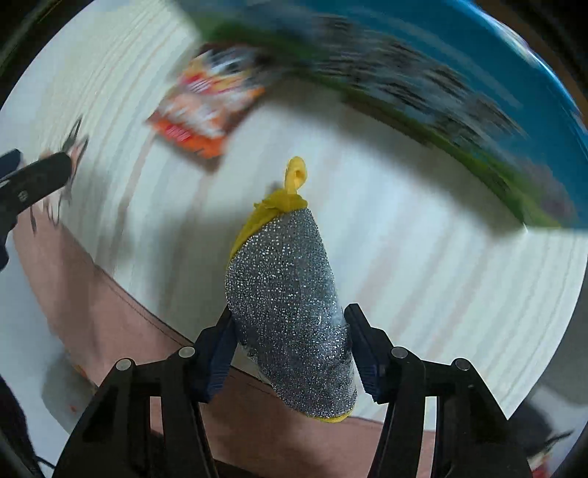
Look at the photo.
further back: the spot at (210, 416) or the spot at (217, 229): the spot at (210, 416)
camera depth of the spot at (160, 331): 164 mm
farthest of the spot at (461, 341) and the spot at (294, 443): the spot at (294, 443)
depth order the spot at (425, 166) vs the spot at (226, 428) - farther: the spot at (226, 428)
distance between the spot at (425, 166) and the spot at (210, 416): 283 mm
